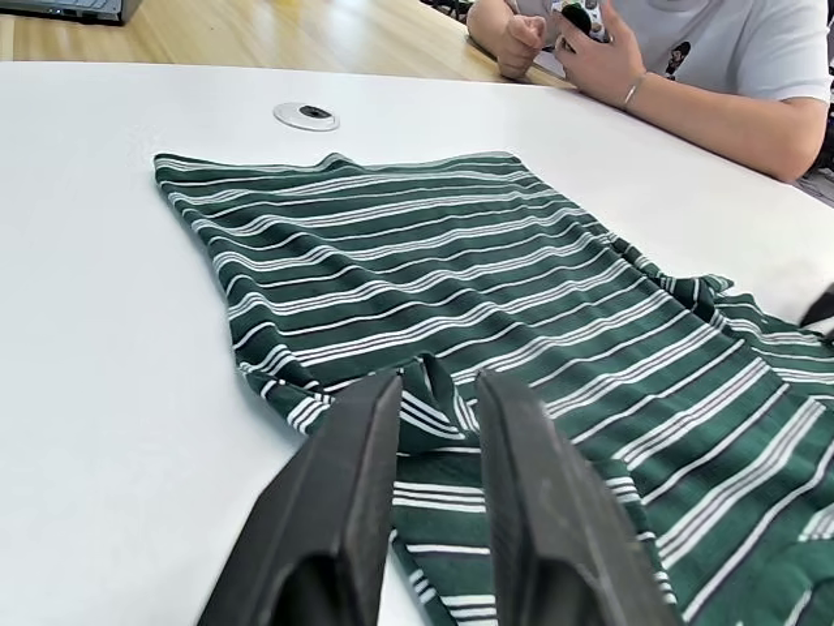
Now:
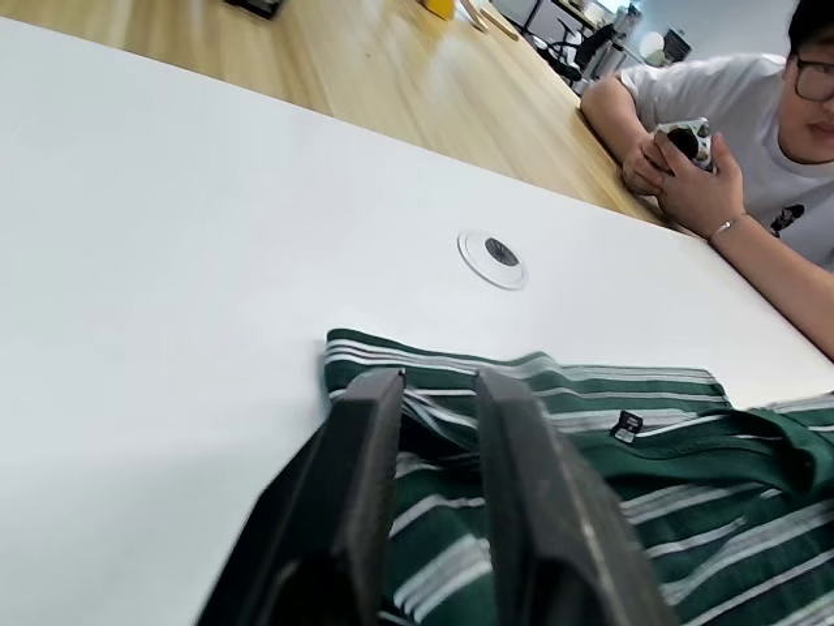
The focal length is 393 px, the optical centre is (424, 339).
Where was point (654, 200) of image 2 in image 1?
[514, 70]
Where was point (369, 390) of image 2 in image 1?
on the gripper
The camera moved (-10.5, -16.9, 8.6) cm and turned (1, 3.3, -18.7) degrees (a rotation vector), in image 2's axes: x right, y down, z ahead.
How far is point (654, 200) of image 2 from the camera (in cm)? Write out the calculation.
In image 1: (514, 70)
Lens distortion: small
With the camera's turn undone = (514, 70) rotated by (-1, -3.3, 18.7) degrees = (568, 122)
Parallax in x = 568 - 654 = -86 px
Pixels from centre = 568 - 424 = 144 px
Depth = (focal length * move right - pixels from centre * move ahead) / parallax = (393 * (-10.5) - 144 * 8.6) / (-86) = (-4126.5 - 1238.4) / (-86) = -5364.9 / (-86) = 62.4 cm
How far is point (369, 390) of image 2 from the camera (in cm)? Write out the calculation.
In image 1: it moves with the camera, so can't triangulate
Estimated depth ~ 8.2 cm
